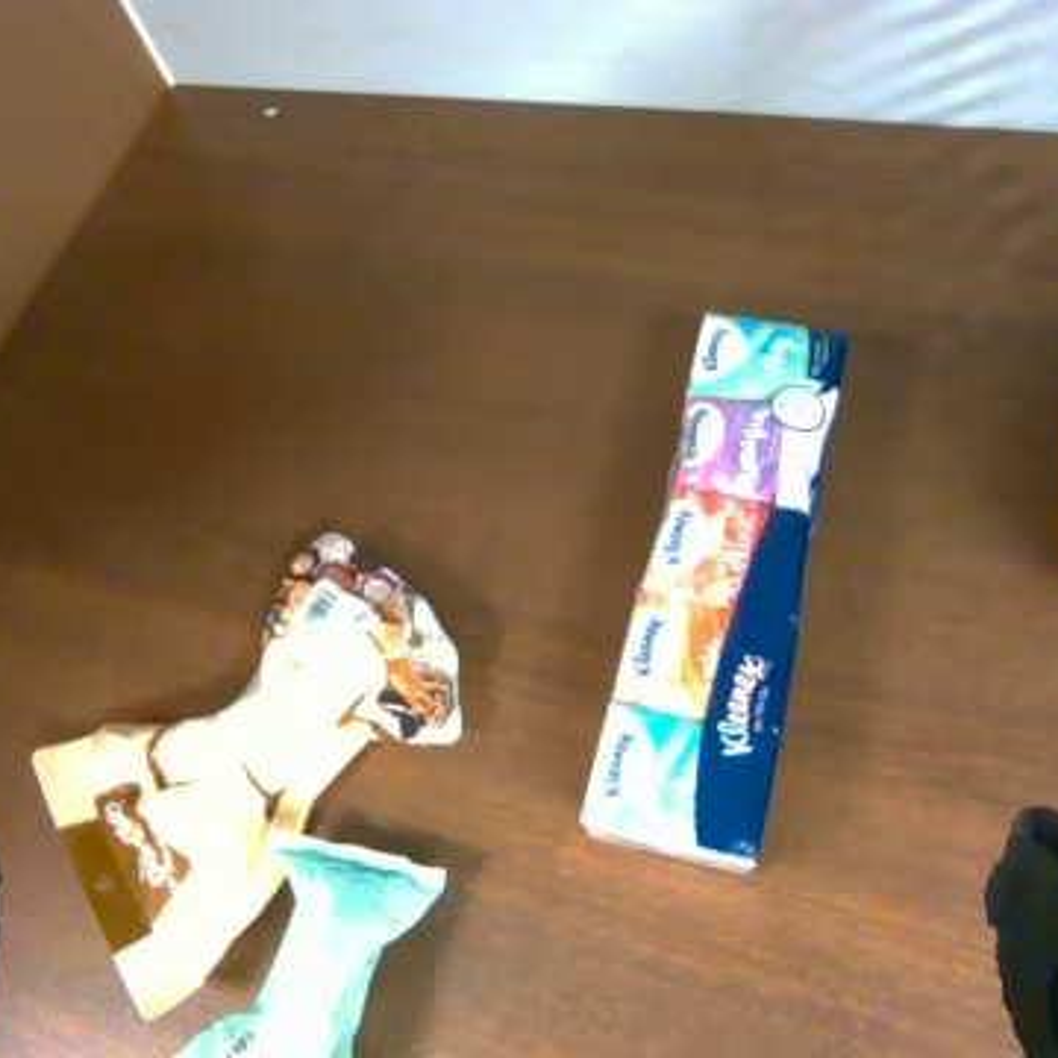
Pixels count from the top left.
Prompt: Can I get the width of the long tissue pack at (683, 777), in millimeters? A rough figure will do.
Response: 70

